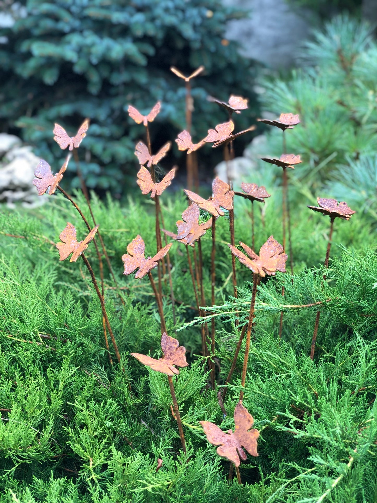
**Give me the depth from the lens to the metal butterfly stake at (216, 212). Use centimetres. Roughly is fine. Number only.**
95

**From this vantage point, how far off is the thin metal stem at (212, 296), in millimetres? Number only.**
1187

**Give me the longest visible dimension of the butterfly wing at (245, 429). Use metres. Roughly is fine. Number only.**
0.08

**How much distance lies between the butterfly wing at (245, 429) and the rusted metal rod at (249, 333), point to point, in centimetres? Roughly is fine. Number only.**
14

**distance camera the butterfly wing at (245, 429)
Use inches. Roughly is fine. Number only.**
35

